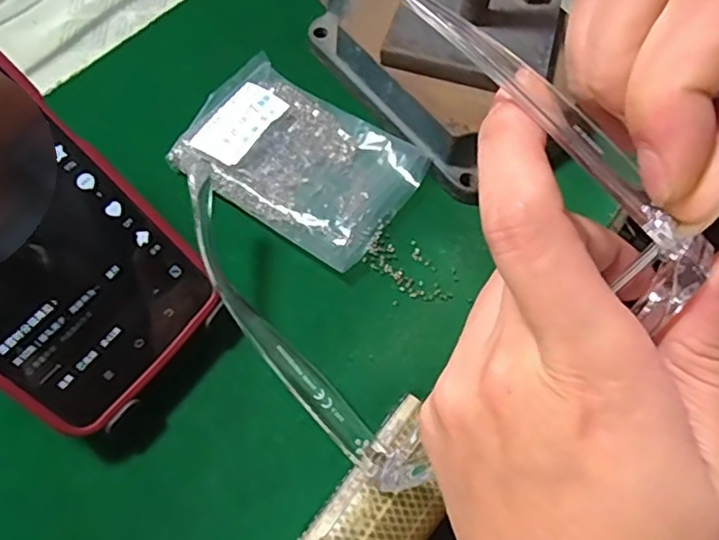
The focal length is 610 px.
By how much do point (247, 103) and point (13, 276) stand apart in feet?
0.463

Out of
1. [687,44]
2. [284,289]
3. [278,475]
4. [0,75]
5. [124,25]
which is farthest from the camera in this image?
[124,25]

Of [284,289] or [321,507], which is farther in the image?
[284,289]

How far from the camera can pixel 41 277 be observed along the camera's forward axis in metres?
0.218

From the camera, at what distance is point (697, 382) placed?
13.4cm

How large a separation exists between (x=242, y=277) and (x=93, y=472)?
3.85 inches

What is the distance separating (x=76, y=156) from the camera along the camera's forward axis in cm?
22.5

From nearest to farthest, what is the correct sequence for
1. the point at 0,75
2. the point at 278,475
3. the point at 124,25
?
the point at 0,75 → the point at 278,475 → the point at 124,25

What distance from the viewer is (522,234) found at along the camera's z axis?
4.99 inches

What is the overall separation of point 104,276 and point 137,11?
20.9 centimetres

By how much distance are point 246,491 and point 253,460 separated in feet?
0.040

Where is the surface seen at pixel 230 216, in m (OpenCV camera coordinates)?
(-0.061, -0.025, 0.289)

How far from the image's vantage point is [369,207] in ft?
0.976

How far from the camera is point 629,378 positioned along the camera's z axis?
126 mm

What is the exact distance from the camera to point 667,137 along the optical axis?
12.0cm

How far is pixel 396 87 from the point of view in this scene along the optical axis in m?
0.302

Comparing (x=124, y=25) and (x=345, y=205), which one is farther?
(x=124, y=25)

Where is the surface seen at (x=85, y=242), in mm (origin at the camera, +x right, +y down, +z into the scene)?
(-101, -10, 227)

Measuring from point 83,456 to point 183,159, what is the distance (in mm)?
141

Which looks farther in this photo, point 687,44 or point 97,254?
point 97,254

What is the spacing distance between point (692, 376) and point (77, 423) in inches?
7.88

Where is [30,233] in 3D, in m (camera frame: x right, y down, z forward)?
(-0.115, -0.013, 0.216)

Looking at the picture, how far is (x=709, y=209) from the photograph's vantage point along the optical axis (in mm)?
123
